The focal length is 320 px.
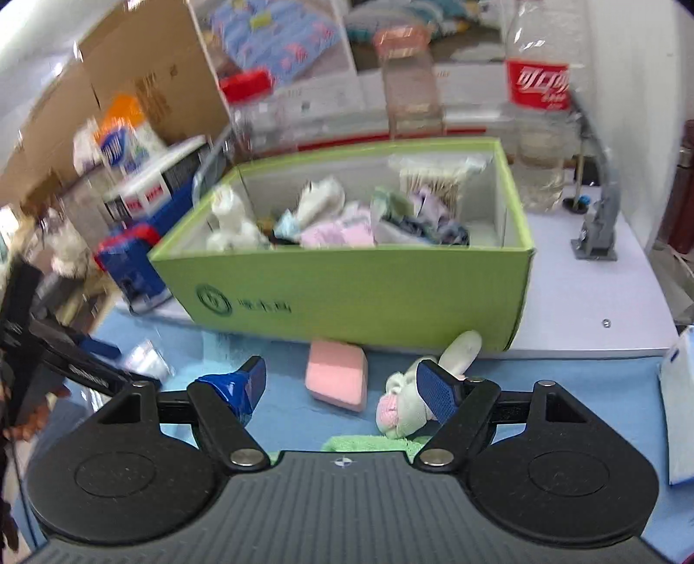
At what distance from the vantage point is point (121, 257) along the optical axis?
1.022 ft

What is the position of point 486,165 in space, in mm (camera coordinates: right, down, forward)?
(120, -103, 246)

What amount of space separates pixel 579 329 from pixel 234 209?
0.970 feet

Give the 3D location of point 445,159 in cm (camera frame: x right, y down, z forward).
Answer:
(8.7, -11.2, 26.0)

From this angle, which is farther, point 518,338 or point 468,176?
point 468,176

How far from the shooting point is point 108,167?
18.12 inches

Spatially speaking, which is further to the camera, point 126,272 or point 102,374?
point 126,272

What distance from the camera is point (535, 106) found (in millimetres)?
217

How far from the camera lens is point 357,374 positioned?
21.0cm

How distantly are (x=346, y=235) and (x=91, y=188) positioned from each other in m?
0.381

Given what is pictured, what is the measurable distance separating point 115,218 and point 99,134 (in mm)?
239

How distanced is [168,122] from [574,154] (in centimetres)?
61.0

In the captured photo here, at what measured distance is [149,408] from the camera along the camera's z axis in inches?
2.71

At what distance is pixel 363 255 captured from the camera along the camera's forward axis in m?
0.168

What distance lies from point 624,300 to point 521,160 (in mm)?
170

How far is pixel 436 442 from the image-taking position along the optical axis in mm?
62

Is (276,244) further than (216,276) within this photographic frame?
Yes

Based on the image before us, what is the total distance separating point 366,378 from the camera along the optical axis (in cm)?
21.8

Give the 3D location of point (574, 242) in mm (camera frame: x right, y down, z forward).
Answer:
(212, -41, 246)

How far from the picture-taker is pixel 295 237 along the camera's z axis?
286 millimetres

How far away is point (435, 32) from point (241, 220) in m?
0.318

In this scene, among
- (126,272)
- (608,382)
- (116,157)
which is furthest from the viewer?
(116,157)

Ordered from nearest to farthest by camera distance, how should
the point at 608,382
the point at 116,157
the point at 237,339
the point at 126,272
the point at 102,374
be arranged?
the point at 608,382 < the point at 102,374 < the point at 237,339 < the point at 126,272 < the point at 116,157
